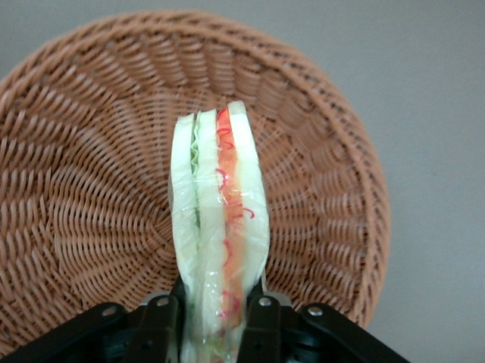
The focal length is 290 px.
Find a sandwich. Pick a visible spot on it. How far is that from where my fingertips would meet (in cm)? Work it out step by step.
Where the fingertips would meet: at (222, 279), depth ≈ 16.3 cm
Sandwich: at (220, 228), depth ≈ 13.7 cm
Forward = object depth − fingertip depth = 13.7 − 16.3 = -2.6 cm
Right of the fingertips ≈ 0.1 cm
Down from the fingertips ≈ -3.3 cm
Distance = √(forward² + right² + down²) = √((-2.6)² + 0.1² + (-3.3)²) = 4.2 cm
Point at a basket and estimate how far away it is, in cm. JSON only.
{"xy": [91, 188], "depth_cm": 23.2}
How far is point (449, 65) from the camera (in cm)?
23.8
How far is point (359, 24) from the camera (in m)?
0.234
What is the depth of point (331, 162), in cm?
20.6
